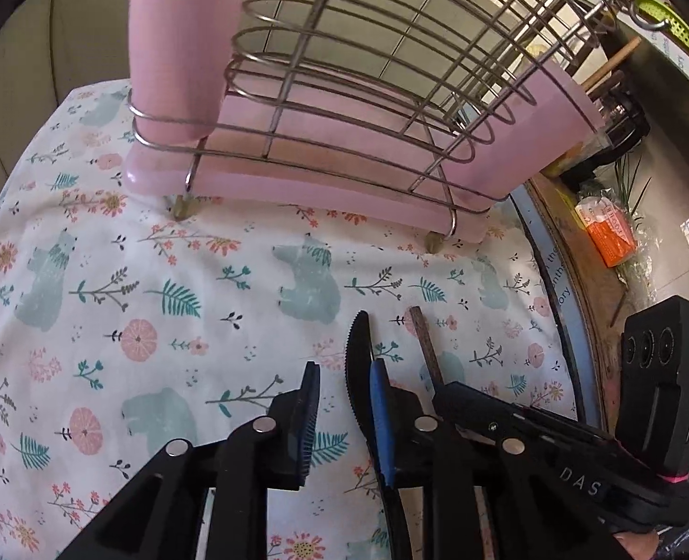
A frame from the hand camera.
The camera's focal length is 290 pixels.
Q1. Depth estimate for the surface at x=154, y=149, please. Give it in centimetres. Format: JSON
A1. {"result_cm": 13}

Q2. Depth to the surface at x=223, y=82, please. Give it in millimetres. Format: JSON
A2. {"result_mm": 112}

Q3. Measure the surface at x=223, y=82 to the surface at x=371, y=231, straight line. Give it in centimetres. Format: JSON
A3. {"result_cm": 14}

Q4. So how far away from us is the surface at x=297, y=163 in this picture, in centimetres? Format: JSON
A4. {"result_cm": 16}

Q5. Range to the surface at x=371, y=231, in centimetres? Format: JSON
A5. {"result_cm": 20}

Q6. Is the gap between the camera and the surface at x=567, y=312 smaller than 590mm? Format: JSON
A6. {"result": true}

